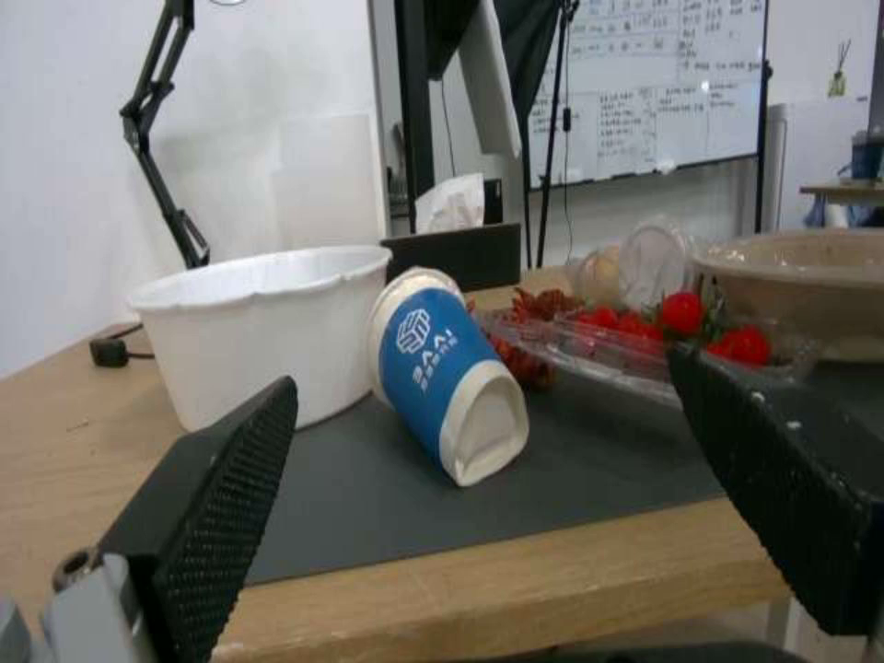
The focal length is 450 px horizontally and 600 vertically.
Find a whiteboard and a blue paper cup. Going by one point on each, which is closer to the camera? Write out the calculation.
Whiteboard: pixel (645, 84), depth: about 252.6 cm
Blue paper cup: pixel (449, 382), depth: about 26.3 cm
Compare the depths: 26.3 < 252.6
Closer: blue paper cup
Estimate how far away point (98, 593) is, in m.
0.060
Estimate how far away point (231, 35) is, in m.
0.708
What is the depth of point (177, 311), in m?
0.307
